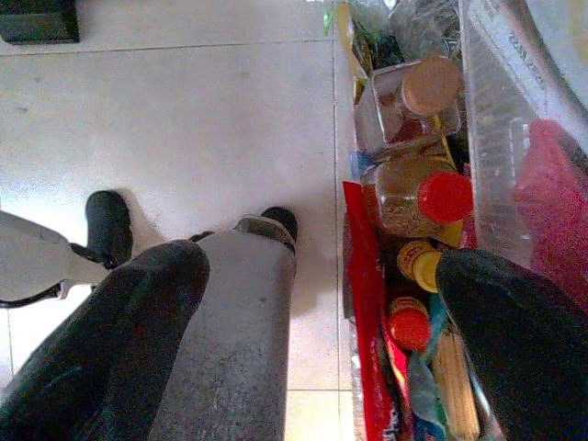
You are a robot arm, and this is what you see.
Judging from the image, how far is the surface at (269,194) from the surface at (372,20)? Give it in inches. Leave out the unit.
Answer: 12.3
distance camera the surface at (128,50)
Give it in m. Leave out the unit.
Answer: 0.616
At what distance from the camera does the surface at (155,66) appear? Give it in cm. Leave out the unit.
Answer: 61.9
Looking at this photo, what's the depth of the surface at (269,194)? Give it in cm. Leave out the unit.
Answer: 63.7
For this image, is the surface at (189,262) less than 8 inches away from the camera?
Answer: Yes.
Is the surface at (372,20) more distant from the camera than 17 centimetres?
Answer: Yes.
